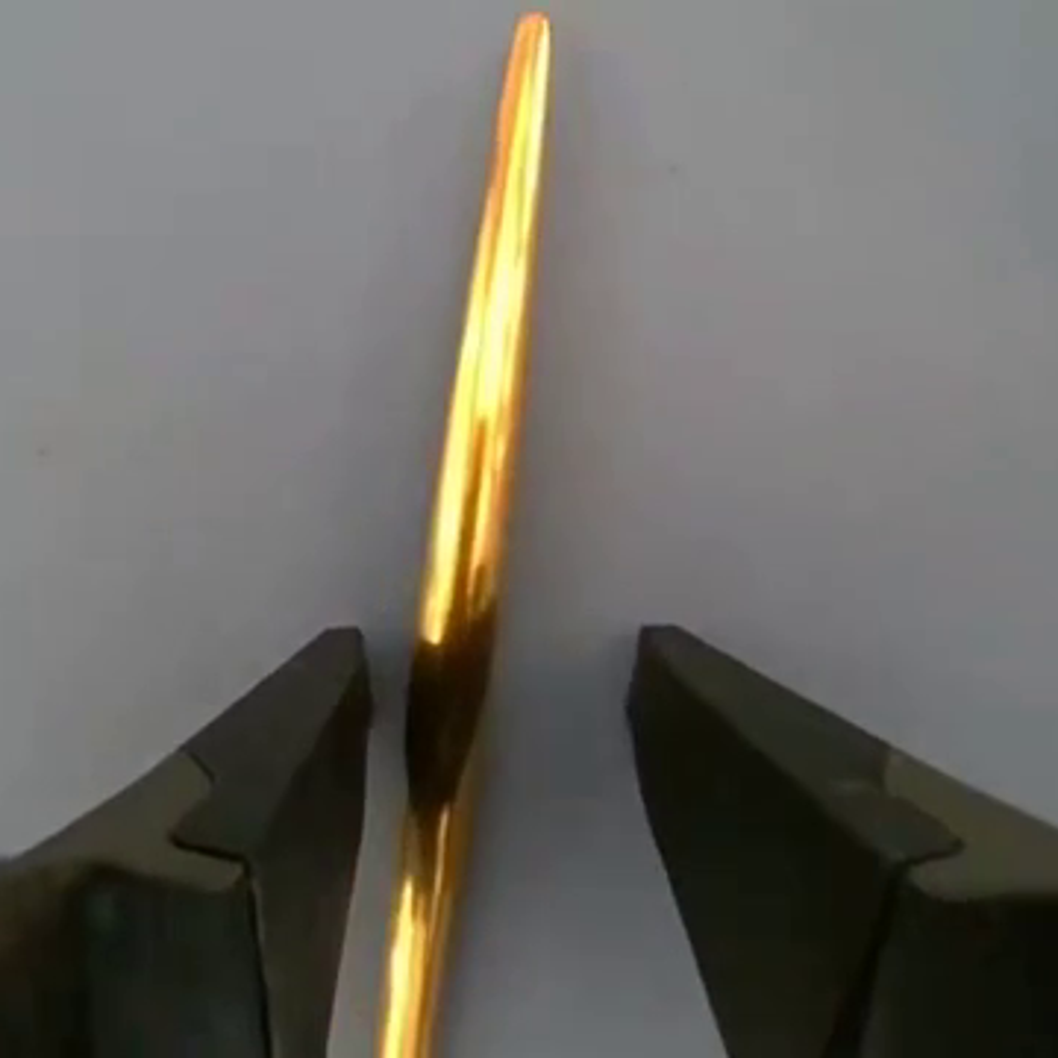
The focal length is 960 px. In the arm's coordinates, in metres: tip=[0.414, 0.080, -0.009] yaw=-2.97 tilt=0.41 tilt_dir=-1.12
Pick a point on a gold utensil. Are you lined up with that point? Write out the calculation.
Gold utensil: pixel (477, 442)
Where the gripper would land: (498, 690)
Gap right in the image: about -0.001 m
Gap up in the image: about 0.028 m
Image right, in the arm's axes = (cos(yaw), sin(yaw)) = (cos(-2.97), sin(-2.97)) = (-0.985, -0.171)
Image up, in the arm's axes = (-sin(yaw), cos(yaw)) = (0.171, -0.985)
Move = gap right * image right + gap up * image up = -0.001 * (-0.985, -0.171) + 0.028 * (0.171, -0.985) = (0.006, -0.027) m
Target = tip + move = (0.414, 0.080) + (0.006, -0.027) = (0.420, 0.053) m
Length of the move = sqrt(0.006^2 + (-0.027)^2) = 0.028 m
Lined up (within 0.02 m)? 0.028 >= 0.02, so no
